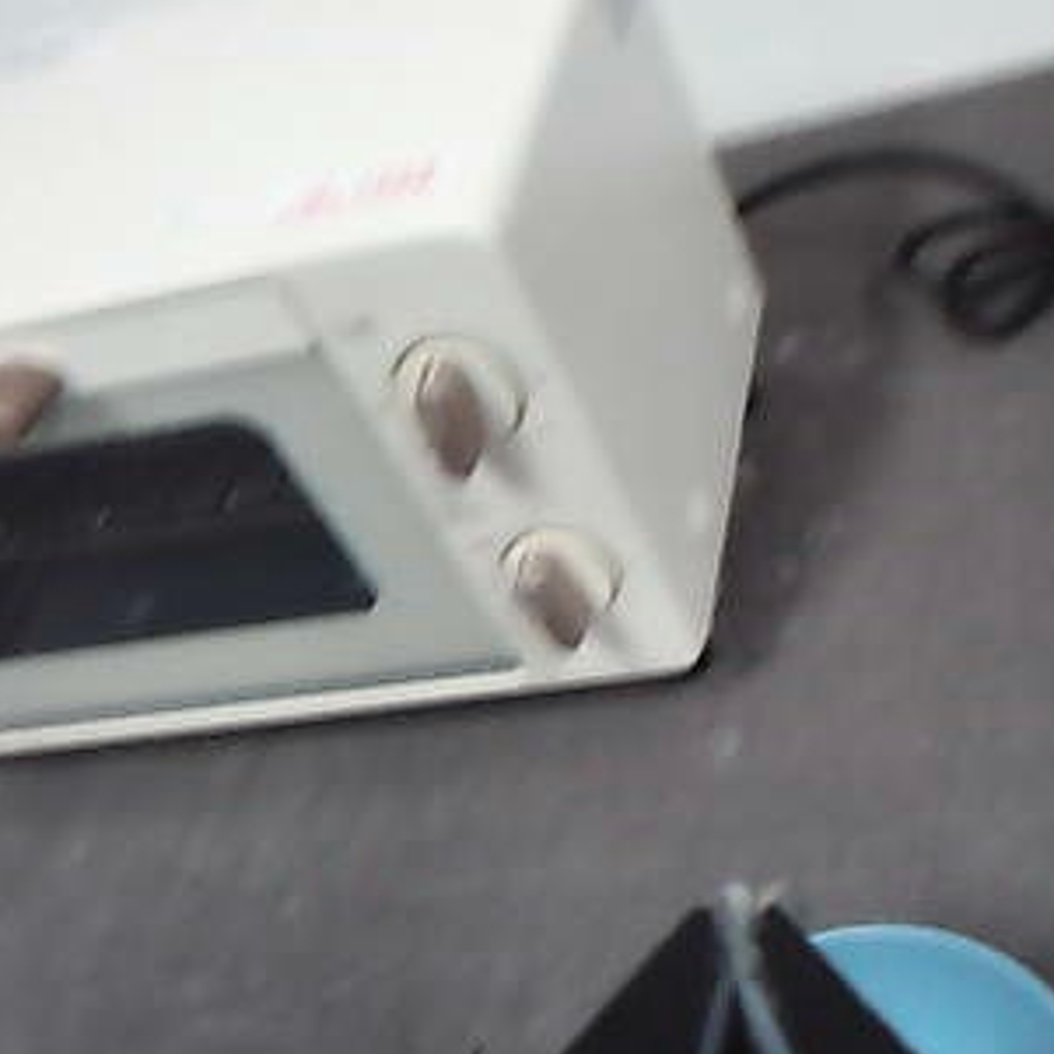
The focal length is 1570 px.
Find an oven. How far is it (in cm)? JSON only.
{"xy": [159, 369], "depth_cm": 44.8}
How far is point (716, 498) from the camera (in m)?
0.555
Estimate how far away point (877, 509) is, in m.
0.589
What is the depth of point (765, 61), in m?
0.794
